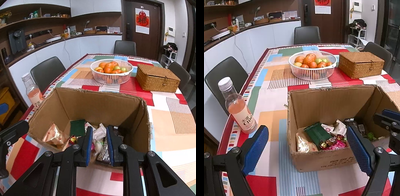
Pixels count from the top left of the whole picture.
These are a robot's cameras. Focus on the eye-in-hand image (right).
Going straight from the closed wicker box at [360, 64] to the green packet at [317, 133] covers 408 millimeters.
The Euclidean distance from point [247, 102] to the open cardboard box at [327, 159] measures 404 millimeters.
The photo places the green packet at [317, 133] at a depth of 302 millimeters.
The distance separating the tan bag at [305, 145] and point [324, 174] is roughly 100 millimeters.
